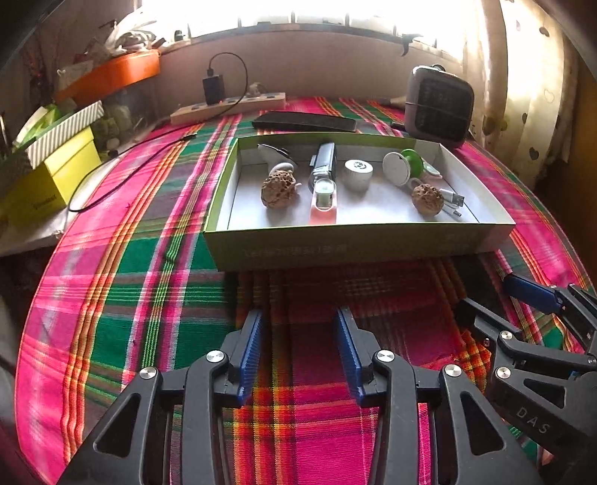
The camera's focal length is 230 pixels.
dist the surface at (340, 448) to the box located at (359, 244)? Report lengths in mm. 113 mm
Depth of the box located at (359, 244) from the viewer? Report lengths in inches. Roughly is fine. 5 in
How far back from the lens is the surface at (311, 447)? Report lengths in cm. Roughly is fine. 8 cm
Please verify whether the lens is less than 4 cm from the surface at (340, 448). No
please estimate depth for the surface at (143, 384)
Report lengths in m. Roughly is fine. 0.05 m
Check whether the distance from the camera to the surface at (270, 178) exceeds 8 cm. Yes
